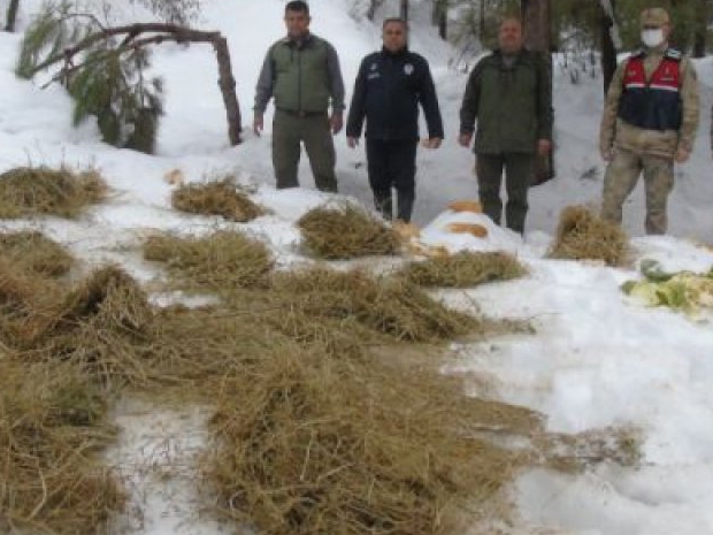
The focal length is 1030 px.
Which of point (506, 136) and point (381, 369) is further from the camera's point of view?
point (506, 136)

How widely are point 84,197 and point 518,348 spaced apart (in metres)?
3.09

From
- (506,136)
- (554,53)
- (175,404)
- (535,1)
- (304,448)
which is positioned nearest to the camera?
(304,448)

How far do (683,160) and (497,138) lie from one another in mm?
1235

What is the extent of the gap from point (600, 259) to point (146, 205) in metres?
2.68

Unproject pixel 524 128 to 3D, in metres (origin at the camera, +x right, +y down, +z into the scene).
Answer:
(1.14, -0.94, 6.87)

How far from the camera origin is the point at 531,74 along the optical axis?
269 inches

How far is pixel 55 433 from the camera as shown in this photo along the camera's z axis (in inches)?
110

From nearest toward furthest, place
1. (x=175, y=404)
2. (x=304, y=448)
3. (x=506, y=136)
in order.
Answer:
(x=304, y=448)
(x=175, y=404)
(x=506, y=136)

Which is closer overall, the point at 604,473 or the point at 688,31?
the point at 604,473

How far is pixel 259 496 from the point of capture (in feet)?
8.38

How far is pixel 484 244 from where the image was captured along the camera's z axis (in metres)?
5.89

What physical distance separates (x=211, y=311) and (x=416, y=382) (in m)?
0.99

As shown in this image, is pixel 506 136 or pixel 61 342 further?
pixel 506 136

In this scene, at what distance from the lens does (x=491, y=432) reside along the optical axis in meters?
3.16

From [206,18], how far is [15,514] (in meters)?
17.8

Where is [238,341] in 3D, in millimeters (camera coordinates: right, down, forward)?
(-414, 257, 3642)

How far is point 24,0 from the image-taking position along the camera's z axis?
16613 millimetres

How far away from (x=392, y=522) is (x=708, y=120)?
9886 mm

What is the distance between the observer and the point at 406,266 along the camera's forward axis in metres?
4.94

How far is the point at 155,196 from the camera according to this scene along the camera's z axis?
646 centimetres

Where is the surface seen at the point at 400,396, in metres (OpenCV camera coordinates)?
(0.14, 0.40, 3.26)

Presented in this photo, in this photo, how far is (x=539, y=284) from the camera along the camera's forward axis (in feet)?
15.6
